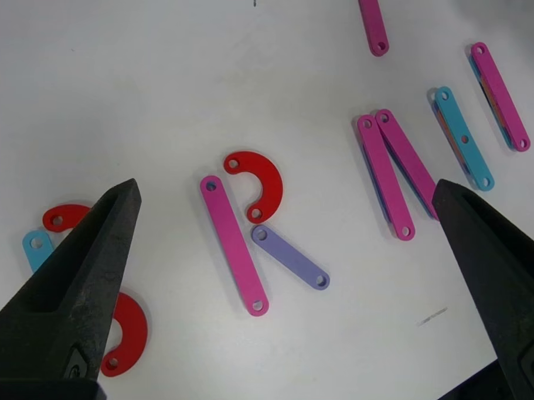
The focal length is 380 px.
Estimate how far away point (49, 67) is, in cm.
33.1
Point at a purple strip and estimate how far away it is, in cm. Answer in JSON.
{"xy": [291, 259], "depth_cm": 35.1}
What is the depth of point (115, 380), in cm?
31.6
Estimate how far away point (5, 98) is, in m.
0.32
